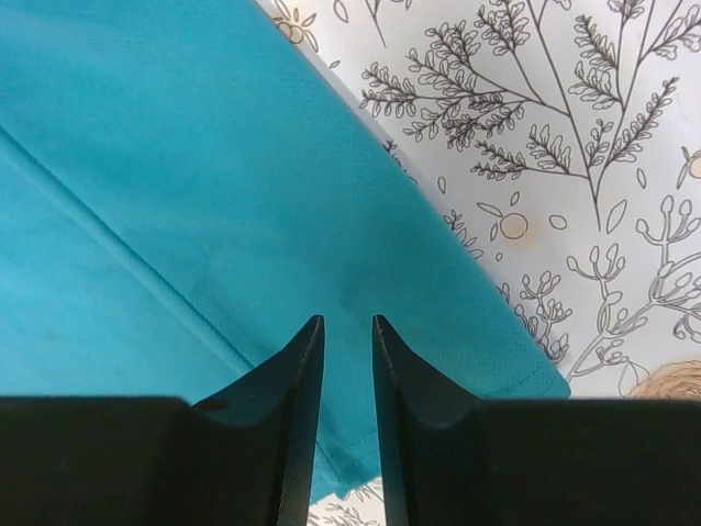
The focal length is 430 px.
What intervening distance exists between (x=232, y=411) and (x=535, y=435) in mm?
51

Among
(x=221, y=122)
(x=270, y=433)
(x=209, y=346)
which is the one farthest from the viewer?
(x=209, y=346)

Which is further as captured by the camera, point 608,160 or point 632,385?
point 632,385

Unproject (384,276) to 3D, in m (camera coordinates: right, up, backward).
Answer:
(0.012, -0.005, -0.161)

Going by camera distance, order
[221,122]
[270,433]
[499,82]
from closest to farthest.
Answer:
[270,433], [499,82], [221,122]

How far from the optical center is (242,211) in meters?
0.162

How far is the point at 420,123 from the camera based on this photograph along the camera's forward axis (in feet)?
0.450

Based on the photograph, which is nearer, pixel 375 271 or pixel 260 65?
pixel 260 65

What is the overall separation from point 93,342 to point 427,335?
0.158 metres

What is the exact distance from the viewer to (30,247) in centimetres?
18.8

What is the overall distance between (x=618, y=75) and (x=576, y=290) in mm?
69

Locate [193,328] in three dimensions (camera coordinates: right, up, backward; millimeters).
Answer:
(-68, -29, -186)

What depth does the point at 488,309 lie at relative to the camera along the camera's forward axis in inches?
6.16

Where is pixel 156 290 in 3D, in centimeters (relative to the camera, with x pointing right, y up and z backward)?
(-8.2, -1.2, -18.2)

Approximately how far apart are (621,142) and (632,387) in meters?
0.092

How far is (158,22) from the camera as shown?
139 mm

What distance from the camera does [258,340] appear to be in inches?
7.24

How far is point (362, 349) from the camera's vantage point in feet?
0.577

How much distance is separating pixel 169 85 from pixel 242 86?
0.088 feet

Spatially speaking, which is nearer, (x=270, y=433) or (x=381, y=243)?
(x=270, y=433)

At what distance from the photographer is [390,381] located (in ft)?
0.293

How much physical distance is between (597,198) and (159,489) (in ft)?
0.471

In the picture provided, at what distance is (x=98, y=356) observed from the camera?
208mm
